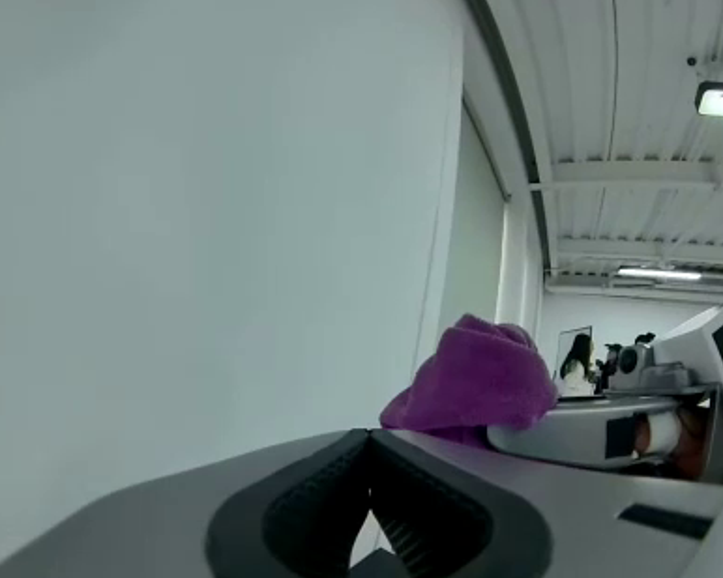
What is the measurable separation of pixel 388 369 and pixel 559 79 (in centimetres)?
212.6

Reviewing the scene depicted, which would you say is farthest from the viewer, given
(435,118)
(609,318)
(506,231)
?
(609,318)

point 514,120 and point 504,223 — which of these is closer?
point 514,120

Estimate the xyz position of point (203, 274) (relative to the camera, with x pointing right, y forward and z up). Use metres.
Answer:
(-0.154, 0.256, 0.015)

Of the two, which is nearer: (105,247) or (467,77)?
(105,247)

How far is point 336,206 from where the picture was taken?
15.65 inches

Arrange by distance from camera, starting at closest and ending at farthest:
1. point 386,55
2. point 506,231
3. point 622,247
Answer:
point 386,55 < point 506,231 < point 622,247

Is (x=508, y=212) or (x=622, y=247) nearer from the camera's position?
(x=508, y=212)

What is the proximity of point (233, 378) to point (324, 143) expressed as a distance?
32.7 cm

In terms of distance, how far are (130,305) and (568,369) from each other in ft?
10.733

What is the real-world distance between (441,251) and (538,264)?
353.6 centimetres

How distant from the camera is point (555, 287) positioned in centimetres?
430.9

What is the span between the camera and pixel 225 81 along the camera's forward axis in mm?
250

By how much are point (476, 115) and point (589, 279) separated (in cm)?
424.2

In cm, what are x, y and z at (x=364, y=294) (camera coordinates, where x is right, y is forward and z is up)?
(0.5, 45.9, -0.9)

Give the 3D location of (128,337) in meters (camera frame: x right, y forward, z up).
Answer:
(-0.200, 0.201, -0.041)

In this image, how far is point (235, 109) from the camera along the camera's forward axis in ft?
0.867

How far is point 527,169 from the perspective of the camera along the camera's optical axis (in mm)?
2178

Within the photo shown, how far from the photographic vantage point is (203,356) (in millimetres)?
257

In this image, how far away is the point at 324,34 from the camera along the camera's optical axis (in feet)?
1.151

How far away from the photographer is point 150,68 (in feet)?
0.620

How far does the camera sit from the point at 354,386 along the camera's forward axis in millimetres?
450

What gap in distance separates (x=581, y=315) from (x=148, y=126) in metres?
5.589
